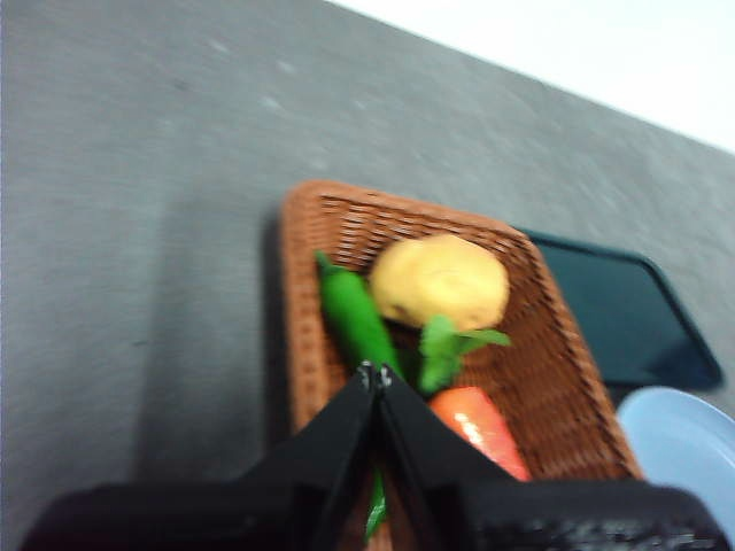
depth of the glossy red-orange plastic carrot located at (482, 427)
Answer in cm. Leave out the unit.
28.1
What's the z-distance of the spot at (628, 134) from the camera? Answer in cm. Leave out the unit.
81.8
Camera-to-tan potato located at (440, 280) range? Answer in cm. Leave out the unit.
31.0
How far into the scene is the spot at (430, 136), counting from the camera? Answer in cm. Leave out the unit.
55.5
